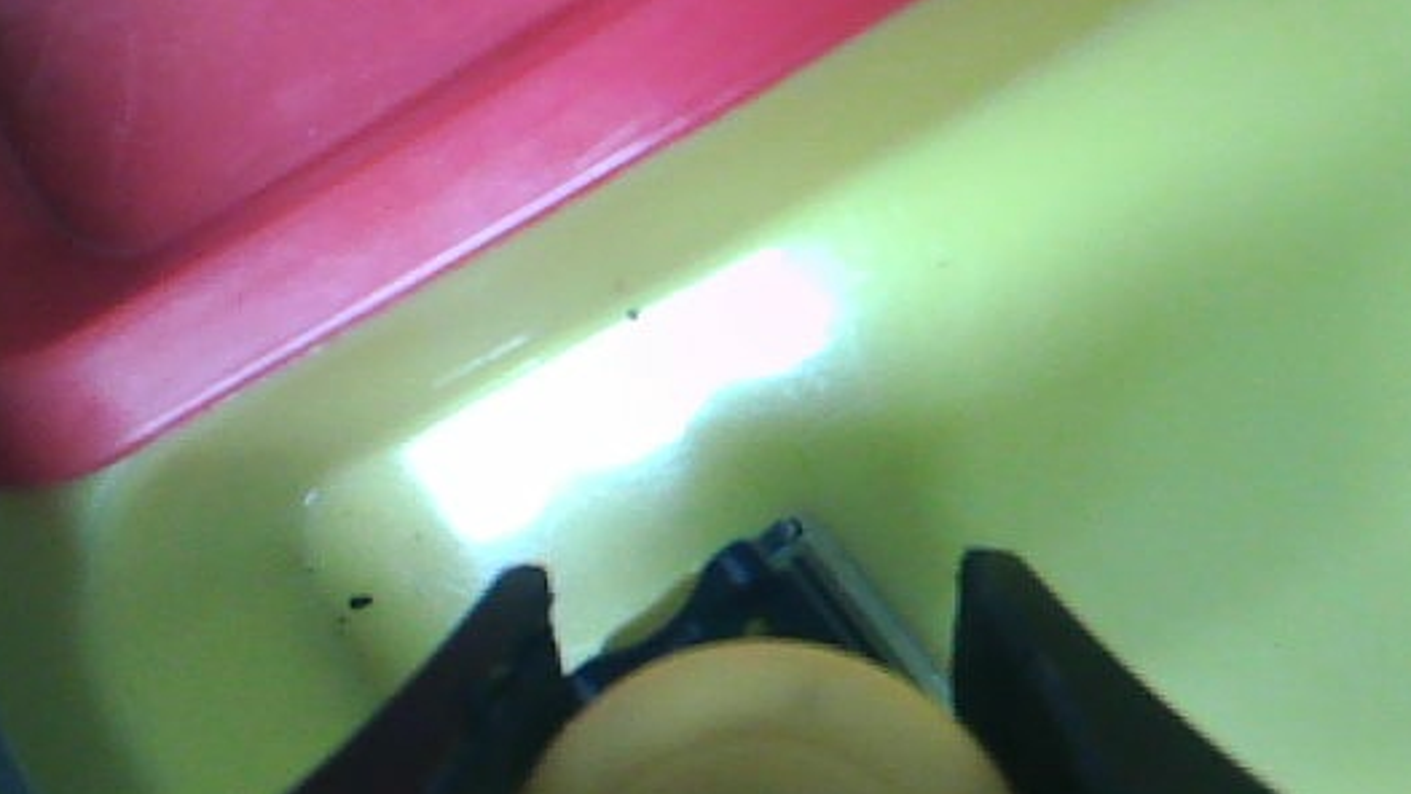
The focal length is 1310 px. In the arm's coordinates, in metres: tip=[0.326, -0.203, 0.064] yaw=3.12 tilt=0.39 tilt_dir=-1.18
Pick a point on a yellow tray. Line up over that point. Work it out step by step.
Yellow tray: at (1173, 269)
Where the gripper would land: (774, 663)
Offset right in the picture ≈ 0.043 m
Offset up in the picture ≈ 0.034 m
Picture right, in the arm's axes = (cos(yaw), sin(yaw)) = (cos(3.12), sin(3.12)) = (-1.000, 0.022)
Picture up, in the arm's axes = (-sin(yaw), cos(yaw)) = (-0.022, -1.000)
Move = offset right * picture right + offset up * picture up = 0.043 * (-1.000, 0.022) + 0.034 * (-0.022, -1.000) = (-0.044, -0.033) m
Goal = tip + move = (0.326, -0.203) + (-0.044, -0.033) = (0.282, -0.236) m
Distance to move = sqrt((-0.044)^2 + (-0.033)^2) = 0.055 m
Lined up before moving (within 0.02 m)? 0.055 >= 0.02, so no
